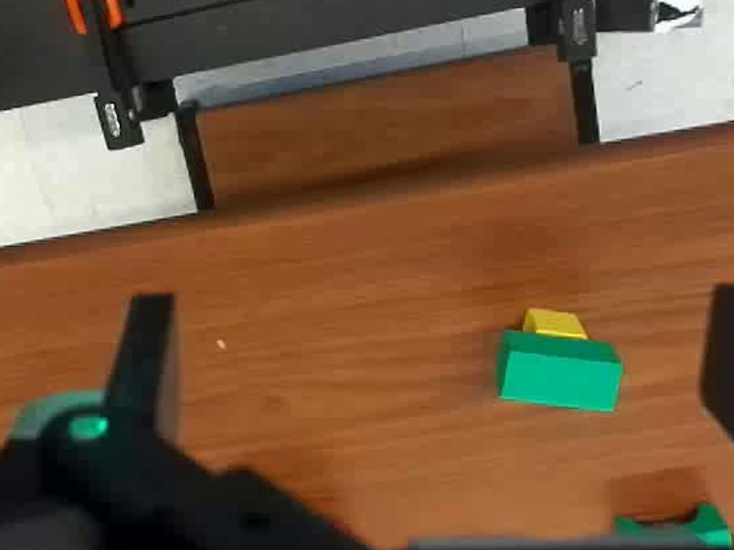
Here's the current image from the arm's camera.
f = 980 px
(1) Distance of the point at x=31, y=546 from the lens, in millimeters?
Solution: 111 mm
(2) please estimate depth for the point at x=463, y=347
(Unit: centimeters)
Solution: 59.7 cm
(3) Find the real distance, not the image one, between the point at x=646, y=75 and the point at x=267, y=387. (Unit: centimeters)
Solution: 84.8 cm
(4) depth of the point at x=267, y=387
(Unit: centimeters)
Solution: 60.9 cm
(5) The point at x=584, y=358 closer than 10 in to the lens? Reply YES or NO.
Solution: NO
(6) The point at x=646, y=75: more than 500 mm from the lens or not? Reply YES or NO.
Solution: YES
